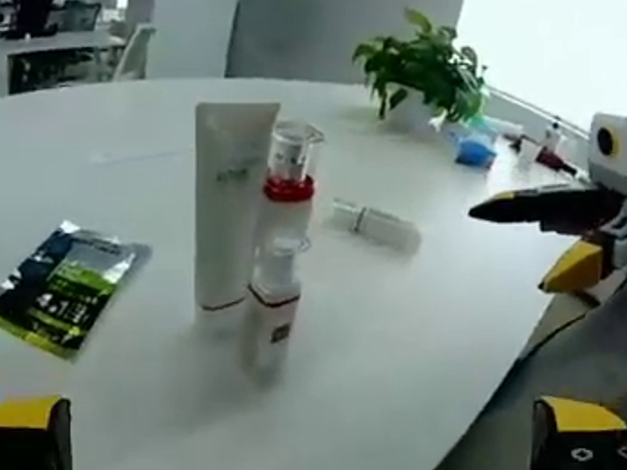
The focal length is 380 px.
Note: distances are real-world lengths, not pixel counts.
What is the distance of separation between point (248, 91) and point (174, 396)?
101.7 centimetres

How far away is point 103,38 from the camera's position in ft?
6.92

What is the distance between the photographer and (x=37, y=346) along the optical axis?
0.24m

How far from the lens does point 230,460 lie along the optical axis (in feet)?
0.70

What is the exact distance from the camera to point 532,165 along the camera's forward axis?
116.8cm

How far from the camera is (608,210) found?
25.4 cm

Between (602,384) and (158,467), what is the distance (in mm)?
332

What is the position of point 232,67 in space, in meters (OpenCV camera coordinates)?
(-0.881, -1.827, 3.838)

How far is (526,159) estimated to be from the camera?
3.723 feet

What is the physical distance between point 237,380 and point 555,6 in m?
2.64

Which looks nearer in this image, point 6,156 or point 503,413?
point 503,413

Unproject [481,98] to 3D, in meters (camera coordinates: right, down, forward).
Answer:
(0.545, -0.438, 1.096)

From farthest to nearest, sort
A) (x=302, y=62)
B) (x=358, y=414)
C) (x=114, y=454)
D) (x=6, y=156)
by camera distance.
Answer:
(x=302, y=62), (x=6, y=156), (x=358, y=414), (x=114, y=454)

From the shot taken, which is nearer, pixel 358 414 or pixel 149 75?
pixel 358 414

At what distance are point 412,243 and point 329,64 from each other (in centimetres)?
289.5

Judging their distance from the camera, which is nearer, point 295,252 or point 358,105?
point 295,252

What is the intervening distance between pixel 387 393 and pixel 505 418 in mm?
110

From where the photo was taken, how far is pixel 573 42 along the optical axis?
5.663 ft

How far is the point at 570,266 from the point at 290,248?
0.17 metres

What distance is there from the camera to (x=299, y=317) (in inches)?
13.55

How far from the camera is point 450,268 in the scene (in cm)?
47.0

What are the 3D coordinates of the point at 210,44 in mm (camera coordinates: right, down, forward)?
(-852, -1591, 2831)

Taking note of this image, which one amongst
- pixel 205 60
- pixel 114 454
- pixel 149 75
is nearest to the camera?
pixel 114 454
